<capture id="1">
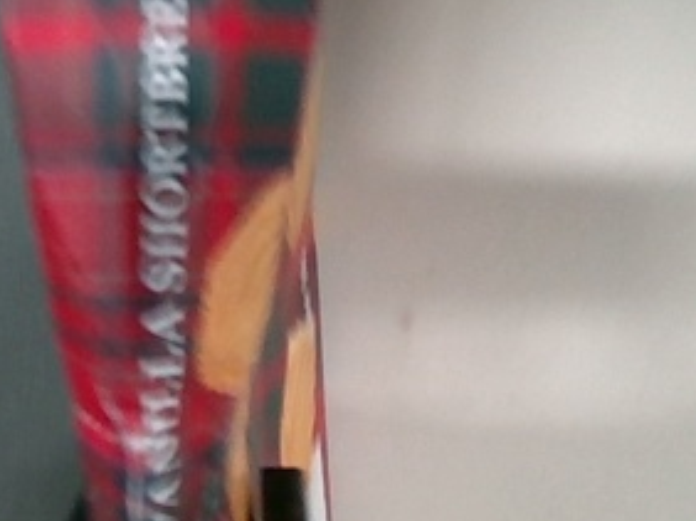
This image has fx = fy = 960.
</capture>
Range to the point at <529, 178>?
22.9 cm
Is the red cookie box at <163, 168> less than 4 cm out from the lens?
no
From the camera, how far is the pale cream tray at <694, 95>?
23.1 cm
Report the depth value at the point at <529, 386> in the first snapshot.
23.8 cm
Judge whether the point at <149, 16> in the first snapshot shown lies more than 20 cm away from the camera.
no
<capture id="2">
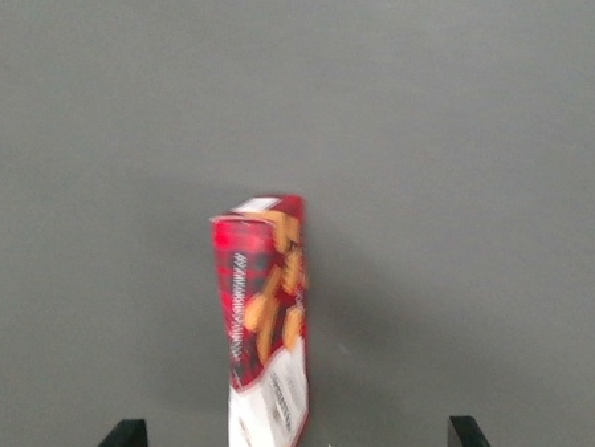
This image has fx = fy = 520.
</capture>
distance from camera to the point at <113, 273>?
49.9 cm
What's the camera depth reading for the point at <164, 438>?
52.5 cm
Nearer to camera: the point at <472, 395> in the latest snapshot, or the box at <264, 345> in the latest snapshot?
the box at <264, 345> in the latest snapshot
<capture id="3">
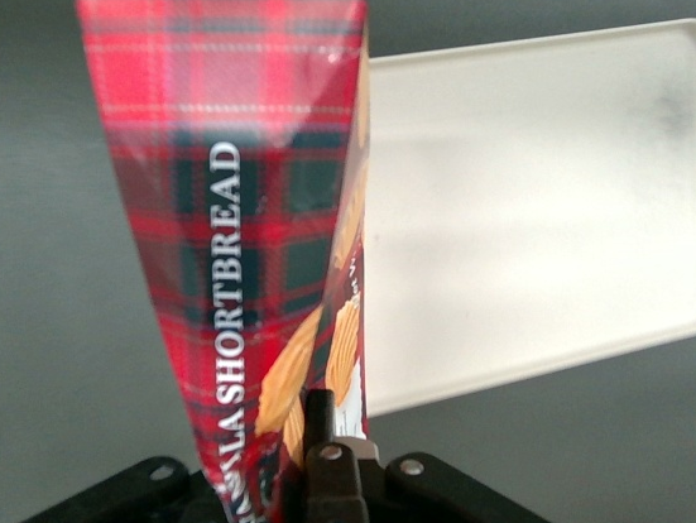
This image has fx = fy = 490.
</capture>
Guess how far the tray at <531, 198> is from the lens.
41.5 cm
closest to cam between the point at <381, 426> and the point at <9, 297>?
the point at <9, 297>
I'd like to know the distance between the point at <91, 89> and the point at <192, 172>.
32.2 cm
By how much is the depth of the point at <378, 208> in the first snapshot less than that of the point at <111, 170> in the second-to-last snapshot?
25.4 cm
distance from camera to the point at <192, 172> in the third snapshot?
7.0 cm
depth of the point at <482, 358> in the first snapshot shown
23.5 cm
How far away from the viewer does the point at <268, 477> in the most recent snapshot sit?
9.2 cm
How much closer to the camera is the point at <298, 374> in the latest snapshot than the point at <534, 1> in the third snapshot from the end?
13.0 cm
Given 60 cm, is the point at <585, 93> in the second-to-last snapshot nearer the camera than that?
yes
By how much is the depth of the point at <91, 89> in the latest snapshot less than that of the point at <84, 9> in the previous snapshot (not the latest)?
12.5 cm
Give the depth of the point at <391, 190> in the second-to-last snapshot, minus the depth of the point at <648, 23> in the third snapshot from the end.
21.2 cm
